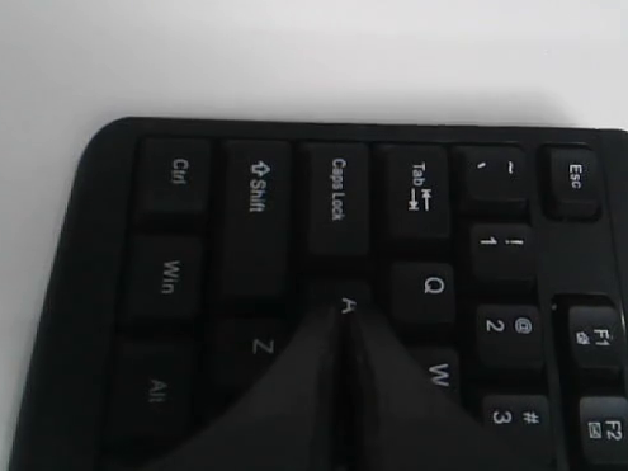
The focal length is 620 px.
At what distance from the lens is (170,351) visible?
0.136 m

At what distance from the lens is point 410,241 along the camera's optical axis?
0.143 meters

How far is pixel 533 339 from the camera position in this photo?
0.450 ft

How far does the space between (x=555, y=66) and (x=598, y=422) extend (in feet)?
0.335

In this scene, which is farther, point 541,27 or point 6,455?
point 541,27

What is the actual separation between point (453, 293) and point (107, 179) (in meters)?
0.085

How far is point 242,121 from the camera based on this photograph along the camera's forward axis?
155 millimetres

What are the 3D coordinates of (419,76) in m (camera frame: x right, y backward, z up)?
(0.030, -0.178, 0.046)

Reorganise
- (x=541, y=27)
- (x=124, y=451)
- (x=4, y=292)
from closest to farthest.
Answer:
(x=124, y=451), (x=4, y=292), (x=541, y=27)

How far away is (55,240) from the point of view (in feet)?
0.522

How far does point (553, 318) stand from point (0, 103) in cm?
14.9

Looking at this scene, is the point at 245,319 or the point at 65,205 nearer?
the point at 245,319

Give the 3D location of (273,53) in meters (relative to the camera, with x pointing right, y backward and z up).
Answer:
(-0.012, -0.177, 0.052)

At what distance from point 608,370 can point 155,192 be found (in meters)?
0.108

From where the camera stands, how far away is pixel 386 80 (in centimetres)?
17.7

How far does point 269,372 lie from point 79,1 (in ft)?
0.448

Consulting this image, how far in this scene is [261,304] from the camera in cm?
13.9

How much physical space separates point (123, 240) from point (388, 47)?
93 mm

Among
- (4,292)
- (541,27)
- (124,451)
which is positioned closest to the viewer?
(124,451)

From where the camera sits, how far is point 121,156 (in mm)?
152

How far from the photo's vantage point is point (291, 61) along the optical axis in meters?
0.177

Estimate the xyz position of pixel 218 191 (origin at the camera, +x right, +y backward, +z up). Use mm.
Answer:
(-22, -147, 10)
